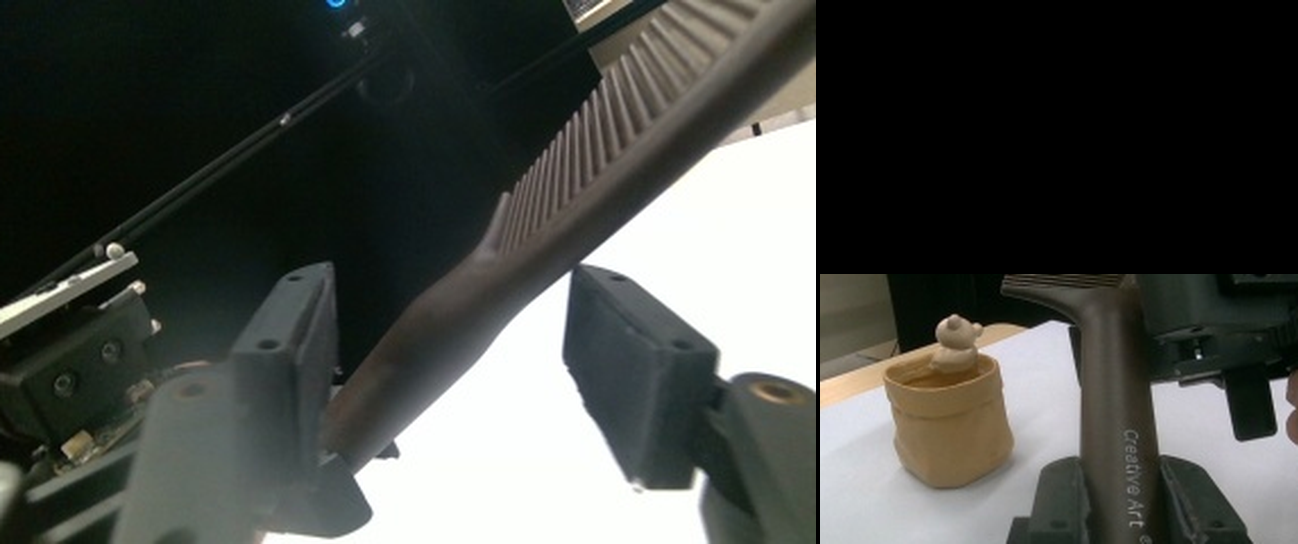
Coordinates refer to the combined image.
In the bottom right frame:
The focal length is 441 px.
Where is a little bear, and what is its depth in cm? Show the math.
Location: (956, 337)
Endpoints: (954, 369), (961, 317)
Apparent size = √((961 - 954)² + (369 - 317)²) = 52 px
Physical size ≈ 3.6 cm
Distance = focal length · physical size / apparent size = 441 · 3.6 / 52 = 30.5 cm
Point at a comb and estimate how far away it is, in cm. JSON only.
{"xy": [1114, 427], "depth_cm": 8.7}
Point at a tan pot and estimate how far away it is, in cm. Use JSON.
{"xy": [950, 421], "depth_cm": 28.3}
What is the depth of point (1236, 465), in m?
0.36
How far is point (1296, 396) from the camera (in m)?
0.18
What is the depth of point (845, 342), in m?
1.49
